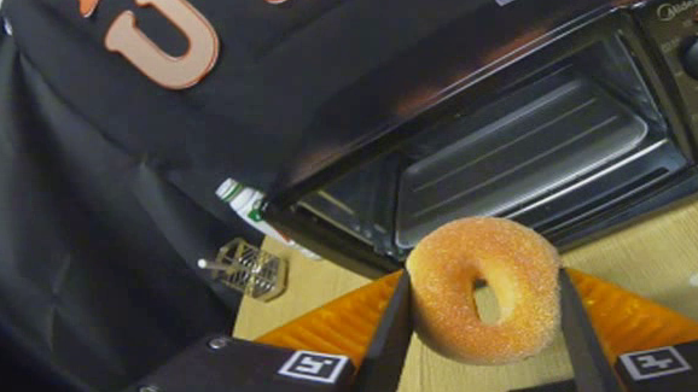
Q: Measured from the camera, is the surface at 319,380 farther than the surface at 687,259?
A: no
